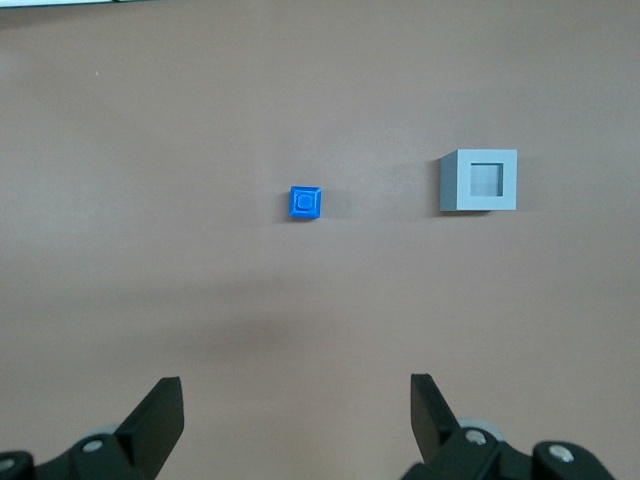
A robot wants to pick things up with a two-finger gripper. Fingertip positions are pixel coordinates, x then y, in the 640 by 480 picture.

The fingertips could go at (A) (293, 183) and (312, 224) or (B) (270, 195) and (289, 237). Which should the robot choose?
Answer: A

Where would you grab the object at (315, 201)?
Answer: [[284, 202], [326, 203]]

